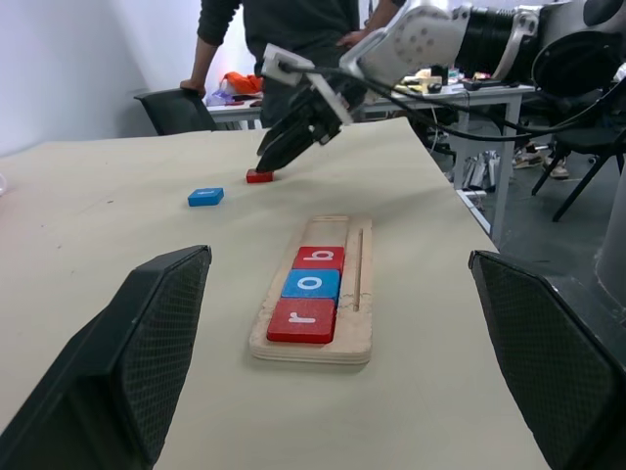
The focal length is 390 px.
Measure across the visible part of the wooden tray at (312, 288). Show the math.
Physical span ≈ 5.8 cm
Edge pixels: (270, 288), (371, 290)
Span in the image = sqrt((371 - 270)^2 + (290 - 288)^2) = 101 px
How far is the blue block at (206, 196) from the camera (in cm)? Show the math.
Physical span ≈ 3.4 cm
Edge pixels: (188, 197), (223, 196)
Span in the image = sqrt((223 - 188)^2 + (197 - 196)^2) = 35 px
Distance = focal length * physical span / span in the image = 390 * 3.4 / 35 = 37.9 cm
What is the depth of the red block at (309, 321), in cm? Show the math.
Physical span ≈ 3.1 cm
Edge pixels: (270, 321), (334, 321)
Span in the image = 334 - 270 = 64 px
Distance = focal length * physical span / span in the image = 390 * 3.1 / 64 = 18.9 cm
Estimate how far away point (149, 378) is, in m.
0.065
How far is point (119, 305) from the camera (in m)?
0.067
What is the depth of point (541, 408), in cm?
7.1
